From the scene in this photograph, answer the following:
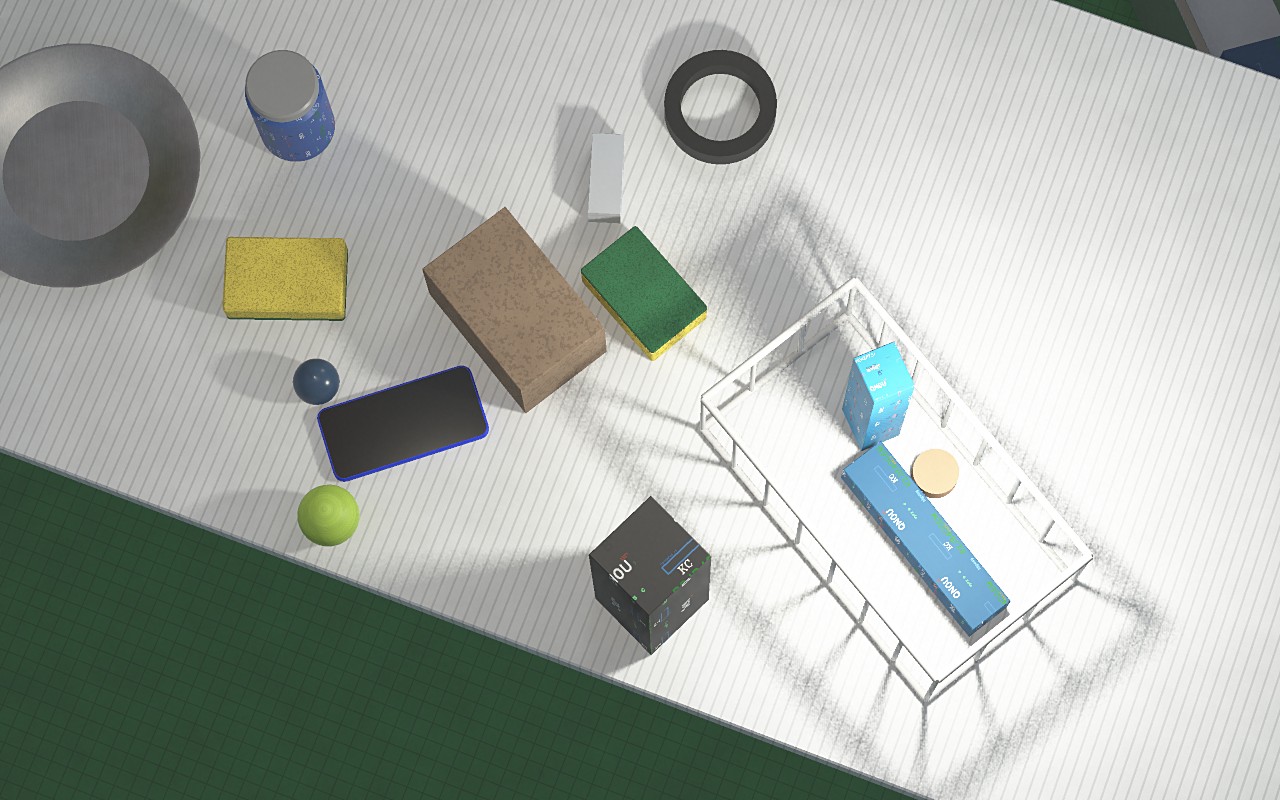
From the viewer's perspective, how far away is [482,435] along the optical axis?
271.5 centimetres

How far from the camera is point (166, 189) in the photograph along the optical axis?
277.3cm

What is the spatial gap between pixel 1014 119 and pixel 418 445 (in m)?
0.647

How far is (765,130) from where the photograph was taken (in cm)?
276.6

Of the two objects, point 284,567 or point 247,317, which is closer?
point 247,317

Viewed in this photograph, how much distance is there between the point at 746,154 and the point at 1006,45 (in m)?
0.276

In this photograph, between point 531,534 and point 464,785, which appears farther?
point 464,785

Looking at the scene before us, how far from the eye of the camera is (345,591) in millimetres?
3346

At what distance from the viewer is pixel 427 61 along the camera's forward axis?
110.73 inches

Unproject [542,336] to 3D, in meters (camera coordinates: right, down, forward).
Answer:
(-0.089, -0.058, 2.656)

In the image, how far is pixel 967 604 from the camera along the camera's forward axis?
8.665ft

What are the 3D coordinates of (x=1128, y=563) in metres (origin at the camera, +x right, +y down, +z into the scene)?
(0.448, 0.150, 2.686)

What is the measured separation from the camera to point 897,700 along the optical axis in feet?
8.719

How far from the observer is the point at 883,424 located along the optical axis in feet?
8.653

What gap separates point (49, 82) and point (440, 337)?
45.4cm

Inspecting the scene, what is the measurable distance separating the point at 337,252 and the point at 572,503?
322mm

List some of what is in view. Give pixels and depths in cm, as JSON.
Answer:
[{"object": "sponge", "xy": [285, 278], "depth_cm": 272.9}, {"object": "ball", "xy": [328, 515], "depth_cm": 264.9}]
